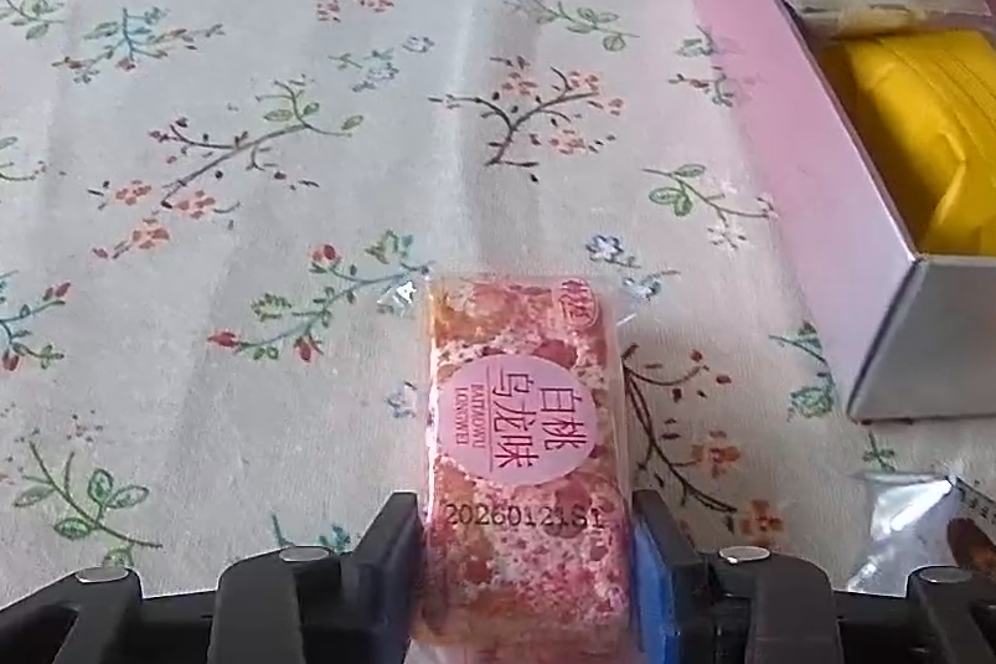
- Does the pink peach-oolong snack bar at (x=526, y=466) measure wider than 5.5 cm across? Reply YES or NO.
- NO
- Depth of the pink peach-oolong snack bar at (x=526, y=466) from the viewer?
- 13.8 cm
